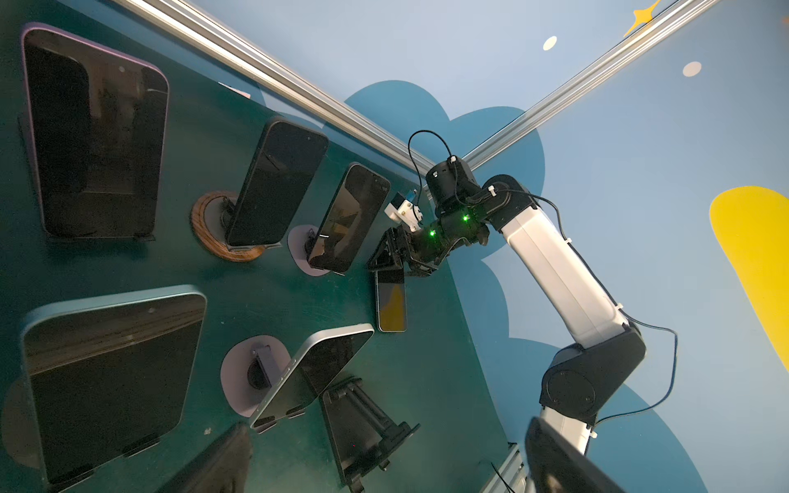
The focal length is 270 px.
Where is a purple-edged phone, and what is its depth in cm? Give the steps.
Location: (97, 93)
Edge pixels: (94, 43), (96, 237)
Apparent size = √((96 - 94)² + (237 - 43)²) = 194 px
Actual size ≈ 14.3 cm
Depth = focal length × actual size / apparent size = 270 × 14.3 / 194 = 19.9 cm
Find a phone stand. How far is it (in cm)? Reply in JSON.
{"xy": [256, 360], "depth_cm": 32.5}
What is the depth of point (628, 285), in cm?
59.3
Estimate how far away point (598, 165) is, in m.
0.634
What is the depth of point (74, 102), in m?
0.185
